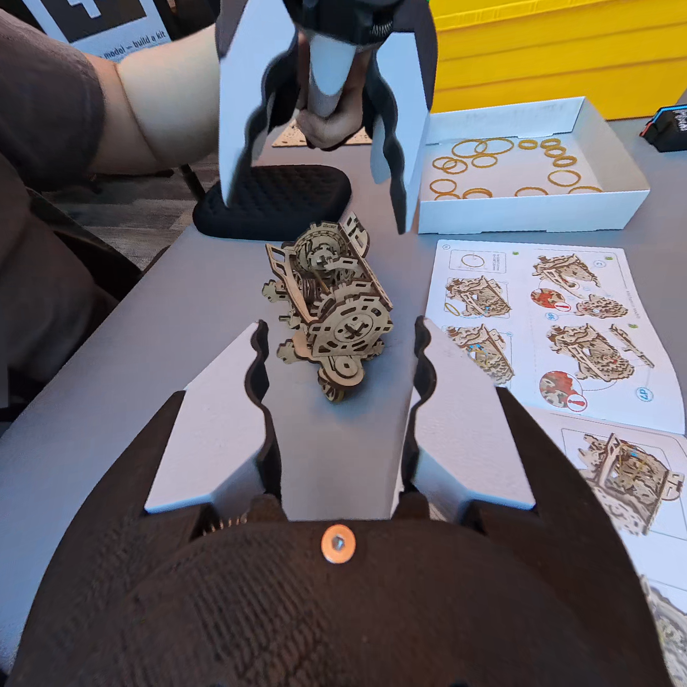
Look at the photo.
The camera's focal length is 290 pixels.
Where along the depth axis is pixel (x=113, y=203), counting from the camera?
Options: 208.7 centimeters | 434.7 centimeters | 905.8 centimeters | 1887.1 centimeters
208.7 centimeters

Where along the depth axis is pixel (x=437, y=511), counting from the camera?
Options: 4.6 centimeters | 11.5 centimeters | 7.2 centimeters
7.2 centimeters

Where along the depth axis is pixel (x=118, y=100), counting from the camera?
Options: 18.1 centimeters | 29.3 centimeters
29.3 centimeters

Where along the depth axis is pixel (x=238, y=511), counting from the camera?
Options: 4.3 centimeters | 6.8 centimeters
6.8 centimeters

